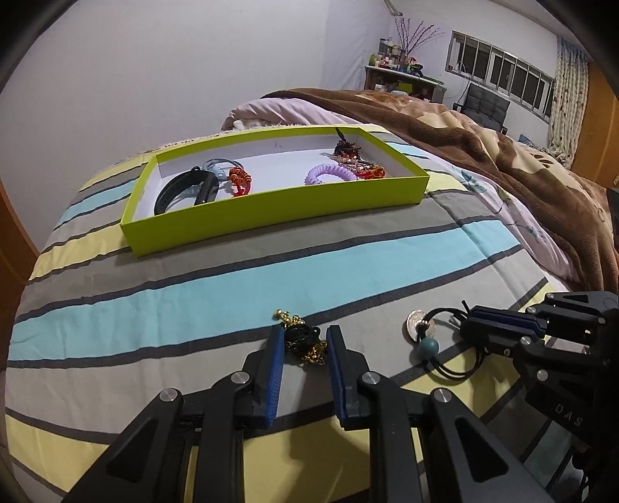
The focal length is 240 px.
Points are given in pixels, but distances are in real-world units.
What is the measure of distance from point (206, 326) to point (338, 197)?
0.137 metres

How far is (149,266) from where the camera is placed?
15.2 centimetres

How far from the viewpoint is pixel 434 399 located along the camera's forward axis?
0.064 m

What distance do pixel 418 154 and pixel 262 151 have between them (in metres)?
0.246

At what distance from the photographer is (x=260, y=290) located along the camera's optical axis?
0.147 m

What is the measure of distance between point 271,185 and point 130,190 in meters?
0.189

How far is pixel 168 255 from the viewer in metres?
0.160

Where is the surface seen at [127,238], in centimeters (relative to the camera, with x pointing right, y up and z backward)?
(-13.6, 2.4, -14.1)

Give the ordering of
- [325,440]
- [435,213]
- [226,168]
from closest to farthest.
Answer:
[325,440], [435,213], [226,168]

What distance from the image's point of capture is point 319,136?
0.929ft

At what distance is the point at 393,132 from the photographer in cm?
52.9

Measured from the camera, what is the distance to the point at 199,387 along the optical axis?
0.105 m

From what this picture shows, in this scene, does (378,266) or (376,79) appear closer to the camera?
(378,266)

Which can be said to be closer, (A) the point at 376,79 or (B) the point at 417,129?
(B) the point at 417,129

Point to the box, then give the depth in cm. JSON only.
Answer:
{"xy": [271, 201], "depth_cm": 16.6}

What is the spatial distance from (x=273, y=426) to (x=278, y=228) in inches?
5.51

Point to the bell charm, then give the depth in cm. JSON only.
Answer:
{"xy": [300, 337], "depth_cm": 12.0}

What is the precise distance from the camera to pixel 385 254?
0.173 metres

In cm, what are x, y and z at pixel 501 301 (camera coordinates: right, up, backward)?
(16.3, -2.6, -14.9)
